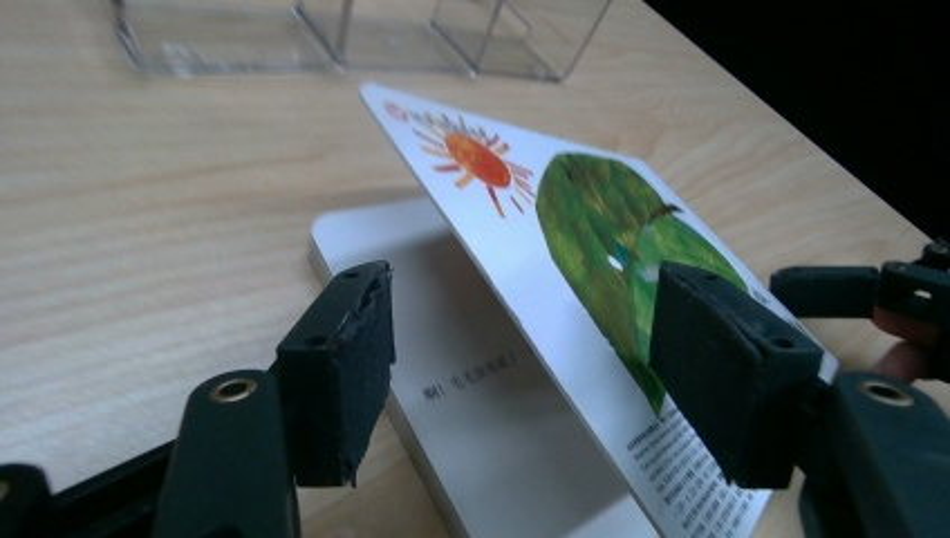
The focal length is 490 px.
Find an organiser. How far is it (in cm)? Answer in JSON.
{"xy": [511, 39], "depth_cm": 32.7}
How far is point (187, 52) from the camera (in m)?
0.193
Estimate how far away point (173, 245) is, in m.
0.141
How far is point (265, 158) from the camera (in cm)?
17.6
